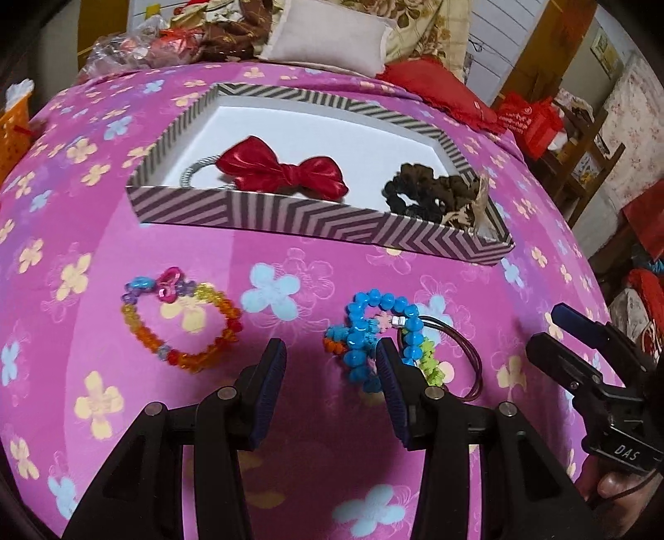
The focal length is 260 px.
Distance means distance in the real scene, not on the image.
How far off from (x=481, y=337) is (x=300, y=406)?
0.150 meters

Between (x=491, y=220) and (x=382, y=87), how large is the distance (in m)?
0.400

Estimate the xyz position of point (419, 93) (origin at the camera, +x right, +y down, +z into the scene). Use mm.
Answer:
(239, -508, 535)

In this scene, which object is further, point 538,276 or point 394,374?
point 538,276

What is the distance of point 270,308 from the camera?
0.492 feet

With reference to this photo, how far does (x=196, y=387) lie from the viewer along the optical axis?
114mm

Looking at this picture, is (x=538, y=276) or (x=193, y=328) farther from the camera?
(x=538, y=276)

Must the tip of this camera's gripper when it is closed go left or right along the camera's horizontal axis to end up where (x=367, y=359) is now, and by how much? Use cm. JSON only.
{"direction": "right", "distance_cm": 2.0}

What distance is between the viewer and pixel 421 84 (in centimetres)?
53.8

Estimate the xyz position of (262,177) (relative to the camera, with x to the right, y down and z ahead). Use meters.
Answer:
(-0.053, -0.076, 0.179)

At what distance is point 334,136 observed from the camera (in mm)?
273

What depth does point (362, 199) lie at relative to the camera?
22.1cm

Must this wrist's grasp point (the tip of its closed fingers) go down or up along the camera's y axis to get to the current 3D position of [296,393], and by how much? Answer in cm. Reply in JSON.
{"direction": "down", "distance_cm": 2.7}

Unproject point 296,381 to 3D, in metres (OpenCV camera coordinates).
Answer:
(-0.020, 0.056, 0.131)

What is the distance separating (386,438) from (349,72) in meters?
0.889

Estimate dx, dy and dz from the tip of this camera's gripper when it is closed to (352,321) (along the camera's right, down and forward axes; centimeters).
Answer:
(1.2, -0.9, 2.1)

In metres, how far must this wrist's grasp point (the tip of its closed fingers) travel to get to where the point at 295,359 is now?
0.024

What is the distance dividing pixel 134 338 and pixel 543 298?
0.395 metres

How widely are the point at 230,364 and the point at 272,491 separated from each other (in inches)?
2.91

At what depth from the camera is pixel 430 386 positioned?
76 millimetres

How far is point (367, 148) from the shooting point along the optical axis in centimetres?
27.6

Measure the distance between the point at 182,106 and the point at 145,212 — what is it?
0.228 meters

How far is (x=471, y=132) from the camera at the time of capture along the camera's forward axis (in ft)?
1.628

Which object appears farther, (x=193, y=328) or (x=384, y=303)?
(x=384, y=303)

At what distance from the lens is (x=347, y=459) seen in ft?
0.373

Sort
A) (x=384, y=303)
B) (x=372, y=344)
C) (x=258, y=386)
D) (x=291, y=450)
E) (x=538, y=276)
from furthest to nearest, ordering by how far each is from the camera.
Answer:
1. (x=538, y=276)
2. (x=384, y=303)
3. (x=372, y=344)
4. (x=291, y=450)
5. (x=258, y=386)

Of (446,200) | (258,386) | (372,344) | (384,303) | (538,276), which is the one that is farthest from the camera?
(538,276)
